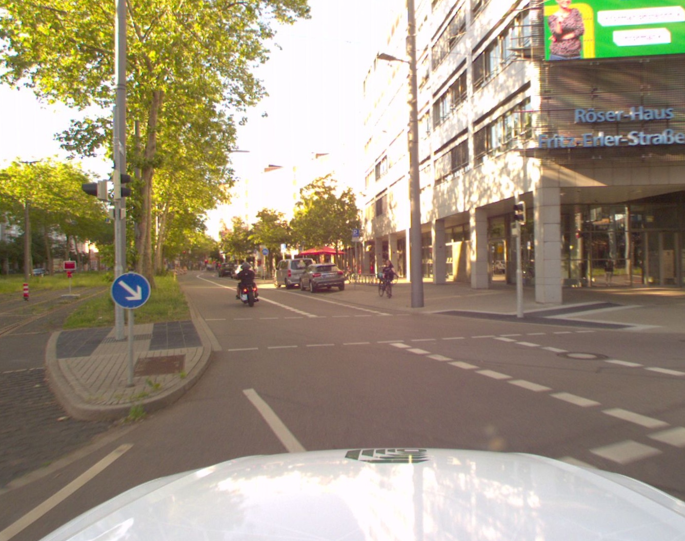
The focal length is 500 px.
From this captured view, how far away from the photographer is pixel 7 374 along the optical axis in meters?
6.74

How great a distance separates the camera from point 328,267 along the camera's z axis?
25955 millimetres

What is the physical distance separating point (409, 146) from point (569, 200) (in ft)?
32.4

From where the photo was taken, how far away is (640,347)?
7329 mm

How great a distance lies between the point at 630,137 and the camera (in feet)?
48.2

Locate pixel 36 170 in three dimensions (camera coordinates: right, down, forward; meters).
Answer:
(-30.46, -9.97, 52.49)

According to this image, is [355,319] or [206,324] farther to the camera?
[355,319]

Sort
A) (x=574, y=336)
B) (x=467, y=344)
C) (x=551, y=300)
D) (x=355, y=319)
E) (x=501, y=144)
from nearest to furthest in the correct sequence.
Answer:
(x=467, y=344), (x=574, y=336), (x=355, y=319), (x=551, y=300), (x=501, y=144)

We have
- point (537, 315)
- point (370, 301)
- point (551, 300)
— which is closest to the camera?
point (537, 315)

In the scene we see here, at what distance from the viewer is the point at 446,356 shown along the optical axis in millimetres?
6817

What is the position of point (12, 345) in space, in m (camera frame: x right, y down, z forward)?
(-5.85, 1.31, 9.43)

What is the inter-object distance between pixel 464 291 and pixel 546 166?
5449mm

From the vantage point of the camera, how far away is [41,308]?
57.9ft

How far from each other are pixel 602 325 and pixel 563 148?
6864 millimetres

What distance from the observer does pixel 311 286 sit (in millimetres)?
26581

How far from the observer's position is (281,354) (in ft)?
23.3

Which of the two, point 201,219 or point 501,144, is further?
point 201,219

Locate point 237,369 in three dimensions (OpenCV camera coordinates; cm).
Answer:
(-127, 120, 630)

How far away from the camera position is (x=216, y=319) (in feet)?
37.8

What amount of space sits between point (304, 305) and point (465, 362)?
9478 millimetres

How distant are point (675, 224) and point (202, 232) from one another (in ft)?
208

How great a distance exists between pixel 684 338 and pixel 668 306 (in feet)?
18.6

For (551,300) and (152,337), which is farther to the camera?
(551,300)
